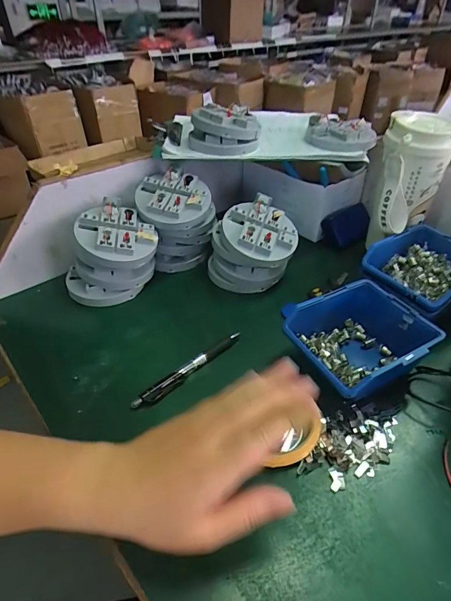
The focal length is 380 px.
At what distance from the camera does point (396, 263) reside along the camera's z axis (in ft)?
1.605

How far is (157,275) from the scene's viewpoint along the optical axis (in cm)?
54.5

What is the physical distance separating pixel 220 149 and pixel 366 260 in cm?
25.4

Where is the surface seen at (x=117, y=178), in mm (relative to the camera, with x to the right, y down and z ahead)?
(-150, -168, 520)

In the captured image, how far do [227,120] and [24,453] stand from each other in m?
0.456

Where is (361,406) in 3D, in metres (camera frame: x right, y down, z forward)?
(0.134, 0.105, 0.370)

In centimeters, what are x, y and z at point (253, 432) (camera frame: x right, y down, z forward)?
(1.8, 8.6, 24.6)

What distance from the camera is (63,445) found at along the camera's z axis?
287mm

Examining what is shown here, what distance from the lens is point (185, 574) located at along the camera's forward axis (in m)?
0.278

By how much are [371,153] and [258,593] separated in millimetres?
609

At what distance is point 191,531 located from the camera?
0.239m

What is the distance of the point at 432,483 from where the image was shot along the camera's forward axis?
1.044 ft

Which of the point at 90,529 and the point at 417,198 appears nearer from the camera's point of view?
the point at 90,529

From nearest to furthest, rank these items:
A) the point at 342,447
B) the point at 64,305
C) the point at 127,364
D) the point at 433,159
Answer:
1. the point at 342,447
2. the point at 127,364
3. the point at 433,159
4. the point at 64,305

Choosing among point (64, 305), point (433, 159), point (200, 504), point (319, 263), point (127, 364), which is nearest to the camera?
point (200, 504)

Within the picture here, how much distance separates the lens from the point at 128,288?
491 millimetres

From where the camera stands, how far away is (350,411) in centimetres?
36.7

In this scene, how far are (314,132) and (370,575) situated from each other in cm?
54.8

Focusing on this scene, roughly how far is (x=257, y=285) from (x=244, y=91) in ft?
7.604

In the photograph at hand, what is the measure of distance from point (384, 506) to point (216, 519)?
0.151 m

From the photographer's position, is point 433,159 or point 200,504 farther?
point 433,159

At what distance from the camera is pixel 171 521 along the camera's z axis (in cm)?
23.8

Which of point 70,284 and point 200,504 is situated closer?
point 200,504
